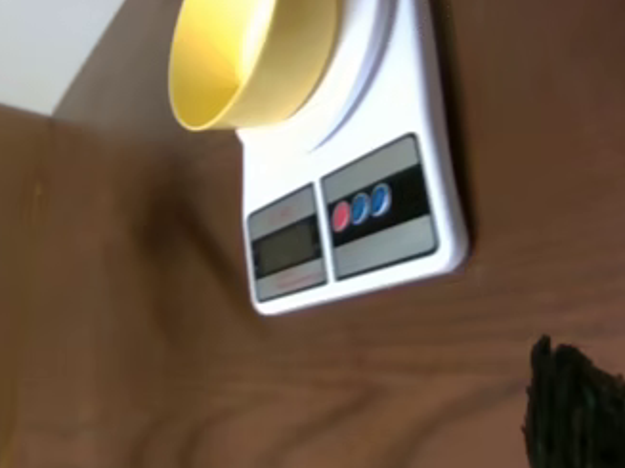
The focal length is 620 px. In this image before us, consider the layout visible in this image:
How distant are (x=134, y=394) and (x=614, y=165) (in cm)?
42.5

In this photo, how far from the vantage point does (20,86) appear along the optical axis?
0.965 m

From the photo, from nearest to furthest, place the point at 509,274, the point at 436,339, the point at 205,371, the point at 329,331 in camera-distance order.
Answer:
the point at 509,274 → the point at 436,339 → the point at 329,331 → the point at 205,371

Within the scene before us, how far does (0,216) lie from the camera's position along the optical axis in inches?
38.09

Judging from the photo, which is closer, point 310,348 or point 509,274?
point 509,274

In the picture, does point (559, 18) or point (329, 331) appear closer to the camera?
point (559, 18)

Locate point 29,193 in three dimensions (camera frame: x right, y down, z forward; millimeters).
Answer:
(-487, -68, 1005)

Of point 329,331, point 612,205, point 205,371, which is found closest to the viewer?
point 612,205

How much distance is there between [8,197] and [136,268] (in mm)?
539

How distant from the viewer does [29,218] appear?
995 millimetres

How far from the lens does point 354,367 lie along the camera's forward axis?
323 mm

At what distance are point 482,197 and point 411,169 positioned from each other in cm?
3.1

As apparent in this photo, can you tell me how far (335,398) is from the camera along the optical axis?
33.1cm

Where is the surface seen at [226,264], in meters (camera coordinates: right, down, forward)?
(-0.062, 0.022, 0.443)

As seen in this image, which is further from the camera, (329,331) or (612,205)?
(329,331)

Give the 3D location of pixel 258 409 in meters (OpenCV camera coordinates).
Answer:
(-0.034, 0.106, 0.381)

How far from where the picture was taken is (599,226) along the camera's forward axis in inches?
9.36

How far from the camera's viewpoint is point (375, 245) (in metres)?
0.303

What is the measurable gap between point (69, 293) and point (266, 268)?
468 mm

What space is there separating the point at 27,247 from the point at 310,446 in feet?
2.639

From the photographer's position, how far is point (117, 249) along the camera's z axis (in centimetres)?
63.5

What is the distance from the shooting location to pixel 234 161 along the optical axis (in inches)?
18.14

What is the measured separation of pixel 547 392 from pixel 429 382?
0.198 metres
